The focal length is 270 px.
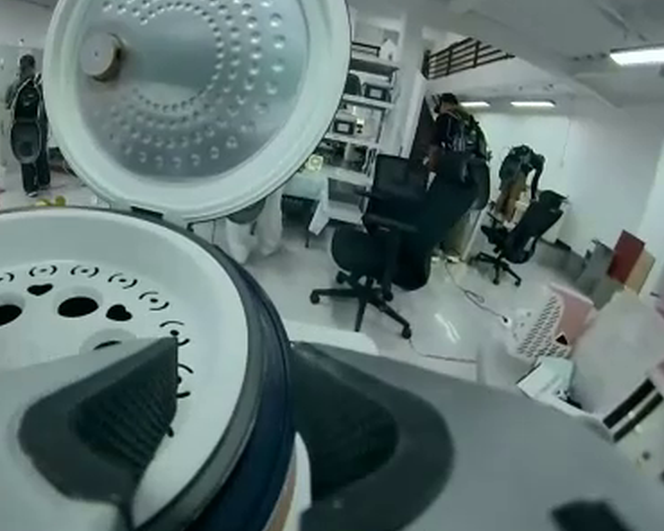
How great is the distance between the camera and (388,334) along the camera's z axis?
186.5 cm

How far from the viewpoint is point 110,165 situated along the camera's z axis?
16.6 centimetres

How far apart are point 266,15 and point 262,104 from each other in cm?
6.7

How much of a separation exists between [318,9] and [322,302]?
6.056ft

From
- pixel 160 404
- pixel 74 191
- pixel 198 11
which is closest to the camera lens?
pixel 160 404

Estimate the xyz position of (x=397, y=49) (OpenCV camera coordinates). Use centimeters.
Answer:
(95.5, -243.6, 270.2)

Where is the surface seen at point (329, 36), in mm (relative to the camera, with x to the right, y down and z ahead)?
(9, -146, 143)

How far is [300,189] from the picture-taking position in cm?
228.5

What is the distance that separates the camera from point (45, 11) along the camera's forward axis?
4.142ft

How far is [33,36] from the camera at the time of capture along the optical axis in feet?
4.259

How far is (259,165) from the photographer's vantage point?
0.587 feet

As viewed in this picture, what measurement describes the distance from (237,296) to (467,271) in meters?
3.339

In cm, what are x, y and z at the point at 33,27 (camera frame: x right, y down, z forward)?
(-376.7, -318.4, 122.4)

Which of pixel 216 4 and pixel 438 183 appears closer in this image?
pixel 216 4

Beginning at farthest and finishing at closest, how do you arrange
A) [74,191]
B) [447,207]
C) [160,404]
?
[74,191] → [447,207] → [160,404]

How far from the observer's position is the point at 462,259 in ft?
11.130

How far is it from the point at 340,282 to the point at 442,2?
3435 mm

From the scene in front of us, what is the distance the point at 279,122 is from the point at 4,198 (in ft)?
11.468

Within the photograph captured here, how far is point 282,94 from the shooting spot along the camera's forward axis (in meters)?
0.164

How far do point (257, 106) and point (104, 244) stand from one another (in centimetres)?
14.1

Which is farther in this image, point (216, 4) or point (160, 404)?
point (216, 4)

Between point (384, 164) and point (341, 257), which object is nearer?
point (341, 257)

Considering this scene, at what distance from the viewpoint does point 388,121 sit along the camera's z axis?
3027 mm
